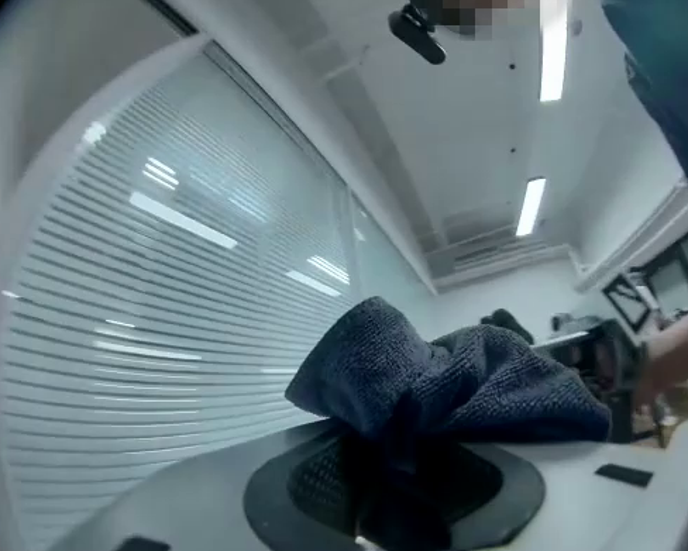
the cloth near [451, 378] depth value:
6.6 cm
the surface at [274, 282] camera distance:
65.5 cm
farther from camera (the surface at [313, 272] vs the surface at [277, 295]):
the surface at [313, 272]
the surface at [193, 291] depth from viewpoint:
43.8 cm
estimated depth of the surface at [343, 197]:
134.9 cm
